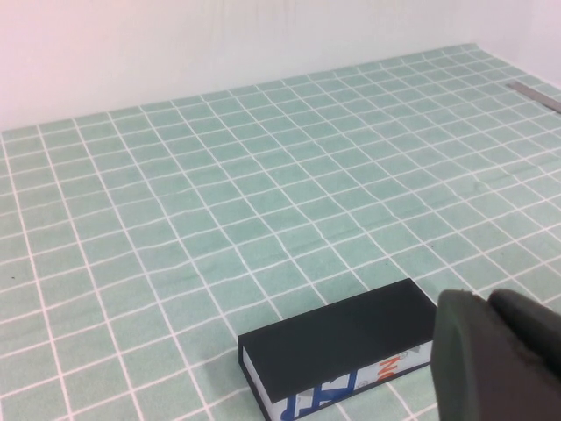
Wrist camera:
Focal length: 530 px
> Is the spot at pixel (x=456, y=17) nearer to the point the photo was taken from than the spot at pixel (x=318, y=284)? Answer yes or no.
No.
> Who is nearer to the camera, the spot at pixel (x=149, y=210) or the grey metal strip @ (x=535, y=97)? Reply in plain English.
The closer one is the spot at pixel (x=149, y=210).
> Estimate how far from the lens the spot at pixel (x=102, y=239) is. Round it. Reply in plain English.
Estimated at 22 in.
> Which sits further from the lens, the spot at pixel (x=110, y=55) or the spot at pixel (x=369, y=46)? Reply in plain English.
The more distant is the spot at pixel (x=369, y=46).
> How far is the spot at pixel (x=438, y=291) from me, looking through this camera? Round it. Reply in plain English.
The camera is 20 in from the spot at pixel (x=438, y=291).
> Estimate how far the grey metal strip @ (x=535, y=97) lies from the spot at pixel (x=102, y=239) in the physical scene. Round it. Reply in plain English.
Straight line: 27 in.
